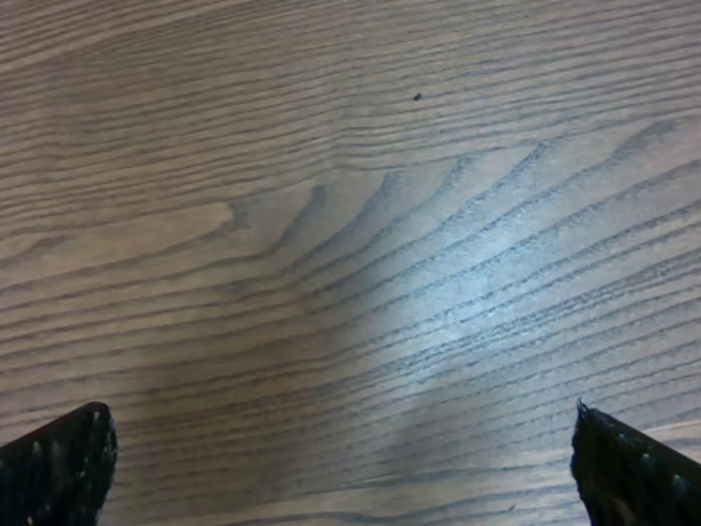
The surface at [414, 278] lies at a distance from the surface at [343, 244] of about 3.2 centimetres.
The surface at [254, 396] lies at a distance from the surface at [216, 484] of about 3.7 centimetres.
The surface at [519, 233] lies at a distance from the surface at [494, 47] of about 8.2 centimetres.
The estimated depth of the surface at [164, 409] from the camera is 19.2 centimetres.
